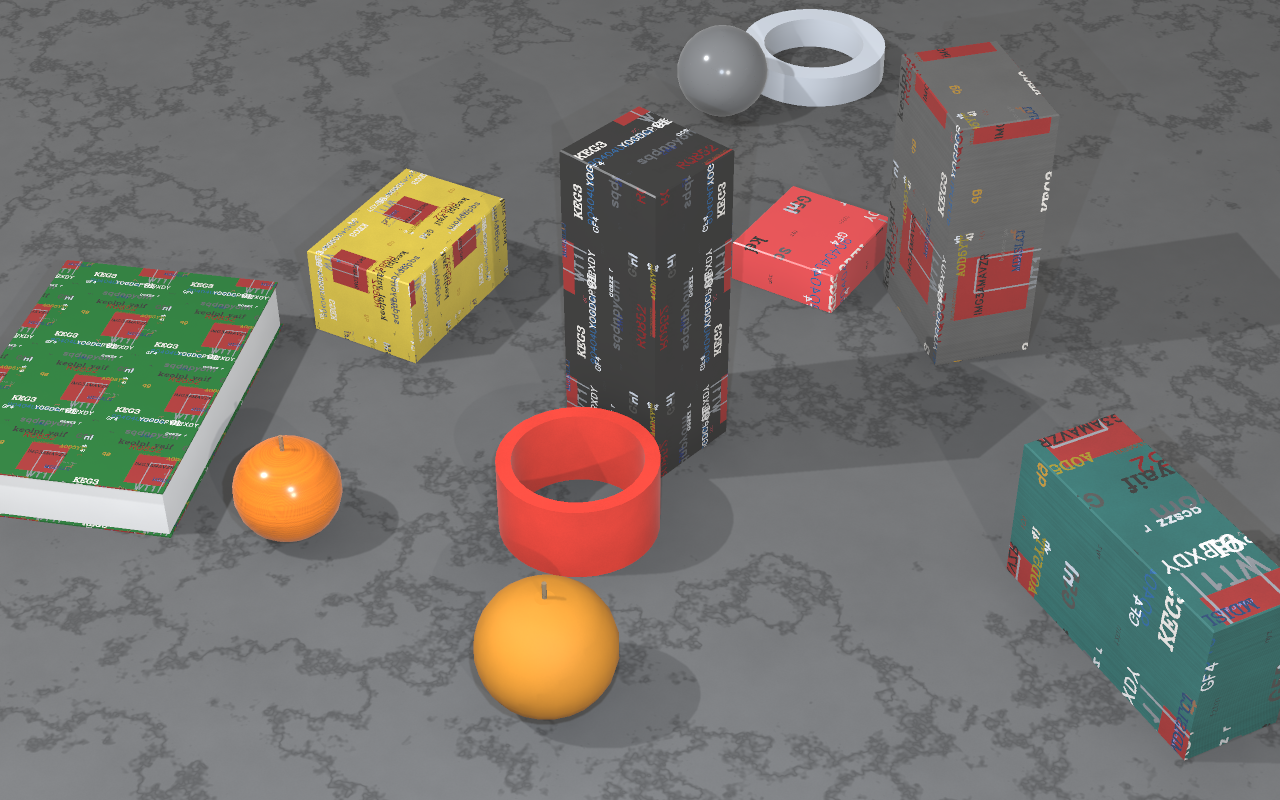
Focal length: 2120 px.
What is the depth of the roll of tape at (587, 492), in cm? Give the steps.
True size ≈ 9.0 cm
Endpoints: (497, 492), (659, 492)
Apparent size = 659 - 497 = 162 px
Depth = focal length × true size / apparent size = 2120 × 9.0 / 162 = 117.8 cm
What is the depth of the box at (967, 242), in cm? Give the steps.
True size ≈ 19.9 cm
Endpoints: (957, 361), (984, 43)
Apparent size = √((984 - 957)² + (361 - 43)²) = 319 px
Depth = focal length × true size / apparent size = 2120 × 19.9 / 319 = 132.3 cm
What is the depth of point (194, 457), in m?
1.249
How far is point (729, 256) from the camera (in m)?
1.213
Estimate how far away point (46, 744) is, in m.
1.096
